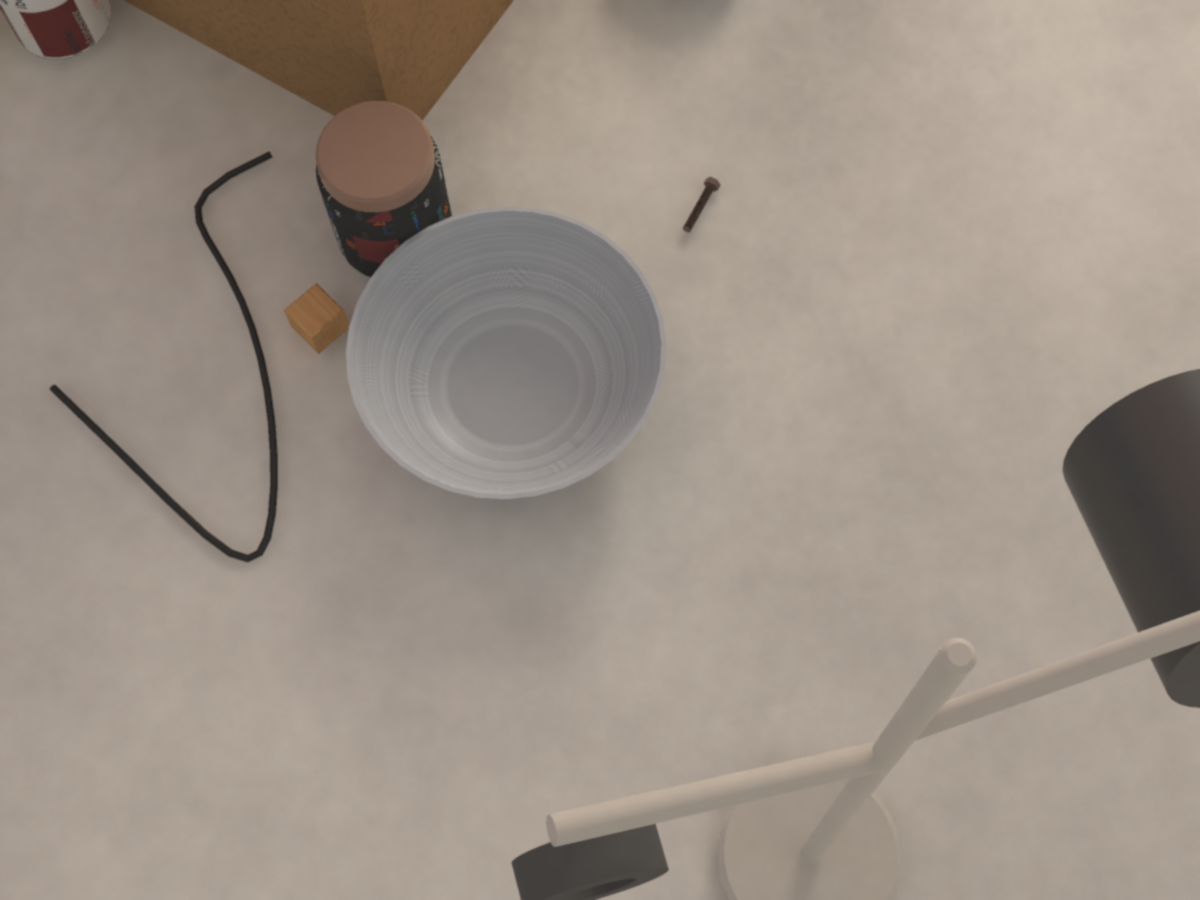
### How far away from the viewer does the bowl at (506,352) sit?
104.7cm.

### Distance of the point at (215,480) from the lens?
102.4cm.

### Along the viewing direction, how far away is the point at (396,347)?
102.7cm.

### At what distance from the camera does the jar at (379,180) appear?
97.9cm.

### Is the separation between the point at (1019,659) and the camera under 50cm?
No.

### what depth is the point at (78,697) at
97.7cm.

### The point at (555,773): more than 50cm from the lens or not?
Yes.

### What is the depth value of the point at (572,309)?
104.7cm.

